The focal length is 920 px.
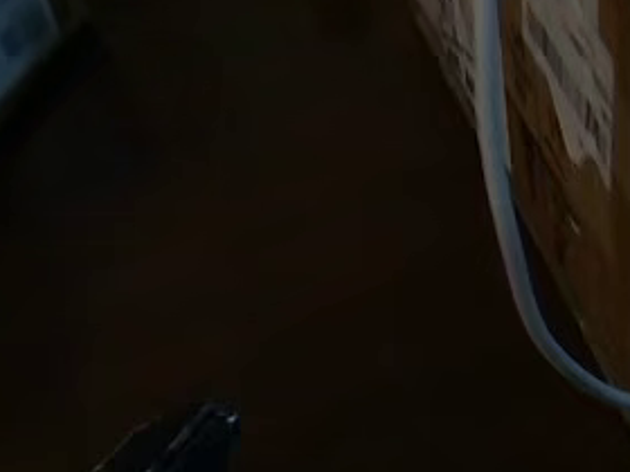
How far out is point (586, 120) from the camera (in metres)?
0.20

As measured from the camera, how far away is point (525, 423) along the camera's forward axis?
25.9cm

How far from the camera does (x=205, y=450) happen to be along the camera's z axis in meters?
0.10

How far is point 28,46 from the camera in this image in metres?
0.49

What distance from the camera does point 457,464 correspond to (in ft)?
0.84

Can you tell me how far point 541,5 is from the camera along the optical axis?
0.21 m

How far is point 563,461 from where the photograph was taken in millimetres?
245

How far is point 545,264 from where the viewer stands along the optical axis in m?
0.29

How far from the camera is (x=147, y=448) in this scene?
0.297 feet
